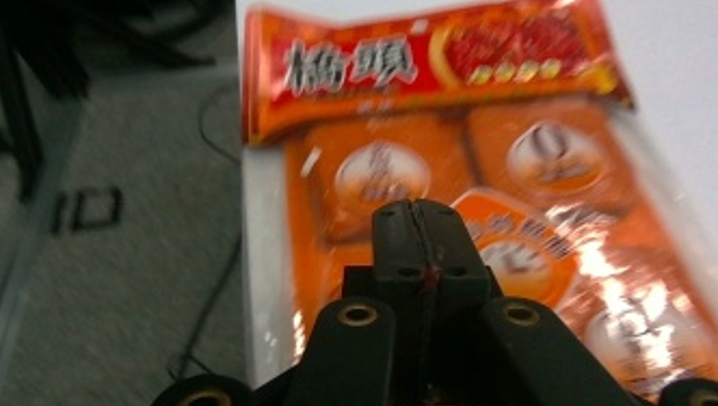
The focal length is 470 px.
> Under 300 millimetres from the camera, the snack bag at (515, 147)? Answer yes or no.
yes
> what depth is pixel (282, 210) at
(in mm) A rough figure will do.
198 millimetres
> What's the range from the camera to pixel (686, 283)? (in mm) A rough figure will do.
156 millimetres
